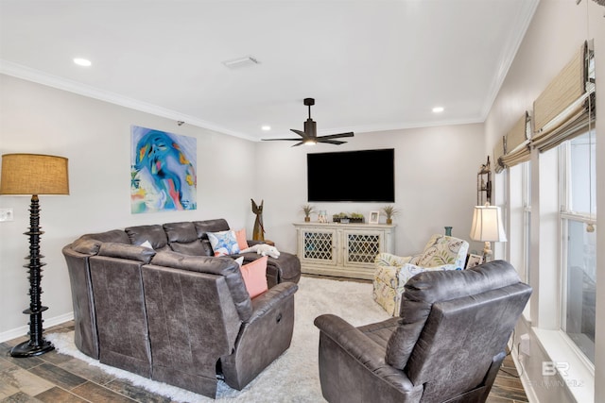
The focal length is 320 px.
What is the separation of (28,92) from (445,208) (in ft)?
18.3

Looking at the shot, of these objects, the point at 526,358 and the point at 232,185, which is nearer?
the point at 526,358

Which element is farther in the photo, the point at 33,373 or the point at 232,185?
the point at 232,185

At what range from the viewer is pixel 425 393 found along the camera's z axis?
1.53 meters

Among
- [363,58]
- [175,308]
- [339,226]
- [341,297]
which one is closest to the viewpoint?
[175,308]

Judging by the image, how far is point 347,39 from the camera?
251cm

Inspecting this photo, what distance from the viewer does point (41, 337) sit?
2.88m

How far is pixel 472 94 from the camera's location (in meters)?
3.85

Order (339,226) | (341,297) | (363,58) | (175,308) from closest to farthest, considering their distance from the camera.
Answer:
1. (175,308)
2. (363,58)
3. (341,297)
4. (339,226)

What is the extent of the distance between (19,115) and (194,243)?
7.82ft

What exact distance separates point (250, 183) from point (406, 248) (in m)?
3.24

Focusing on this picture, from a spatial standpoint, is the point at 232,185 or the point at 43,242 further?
the point at 232,185

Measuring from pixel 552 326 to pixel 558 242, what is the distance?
512mm

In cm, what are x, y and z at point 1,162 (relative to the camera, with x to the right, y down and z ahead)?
(-275, -35, 294)

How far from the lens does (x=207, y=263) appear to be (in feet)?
6.68

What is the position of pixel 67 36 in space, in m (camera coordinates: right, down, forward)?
(-1.82, -1.28, 2.48)

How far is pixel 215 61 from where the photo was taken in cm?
292

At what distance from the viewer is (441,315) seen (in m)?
1.34

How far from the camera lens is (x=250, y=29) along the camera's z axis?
2.36 meters

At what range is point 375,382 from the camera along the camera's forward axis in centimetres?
158

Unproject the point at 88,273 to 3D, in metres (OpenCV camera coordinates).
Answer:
(-1.69, 0.57, 2.54)

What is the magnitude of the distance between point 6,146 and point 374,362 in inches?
145

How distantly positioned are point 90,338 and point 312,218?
4.14 meters
